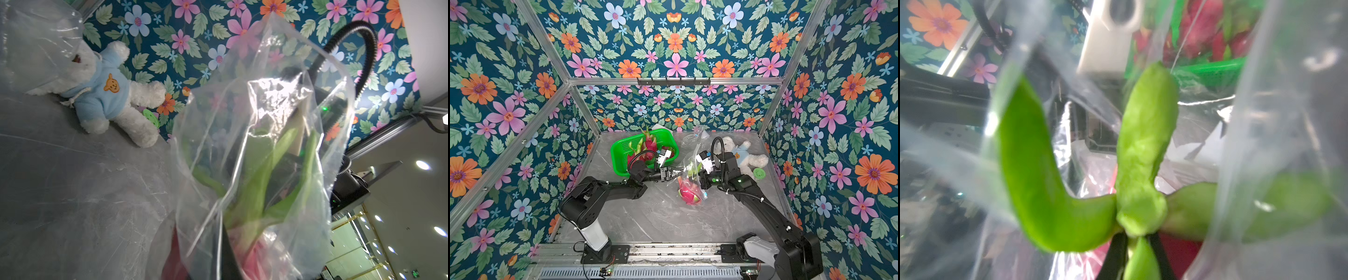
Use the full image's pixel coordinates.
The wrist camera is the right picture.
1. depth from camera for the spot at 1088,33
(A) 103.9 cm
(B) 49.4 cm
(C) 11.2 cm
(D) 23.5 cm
(C) 11.2 cm
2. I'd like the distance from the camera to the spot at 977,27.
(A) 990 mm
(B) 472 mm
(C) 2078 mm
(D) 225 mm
(B) 472 mm
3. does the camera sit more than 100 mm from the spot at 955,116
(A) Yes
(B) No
(A) Yes
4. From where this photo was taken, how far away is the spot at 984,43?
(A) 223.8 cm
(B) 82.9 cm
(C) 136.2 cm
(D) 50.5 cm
(D) 50.5 cm
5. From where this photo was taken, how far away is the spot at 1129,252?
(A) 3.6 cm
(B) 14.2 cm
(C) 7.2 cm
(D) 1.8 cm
(C) 7.2 cm
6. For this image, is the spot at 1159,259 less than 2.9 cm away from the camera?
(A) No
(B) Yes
(A) No
